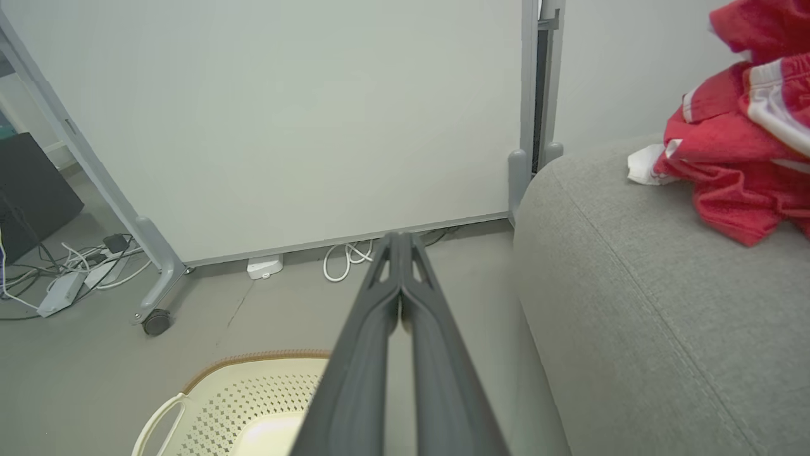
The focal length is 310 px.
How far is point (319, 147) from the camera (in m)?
0.68
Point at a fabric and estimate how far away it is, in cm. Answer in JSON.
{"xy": [667, 309], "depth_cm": 21.1}
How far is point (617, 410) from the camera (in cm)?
22.4
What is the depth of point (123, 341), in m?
0.77
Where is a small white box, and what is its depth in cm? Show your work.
Pixel: (266, 265)
Edges: (247, 270), (282, 264)
Apparent size = √((282 - 247)² + (270 - 264)²) = 36 px
Actual size ≈ 9.8 cm
Distance = focal length × actual size / apparent size = 310 × 9.8 / 36 = 84.4 cm
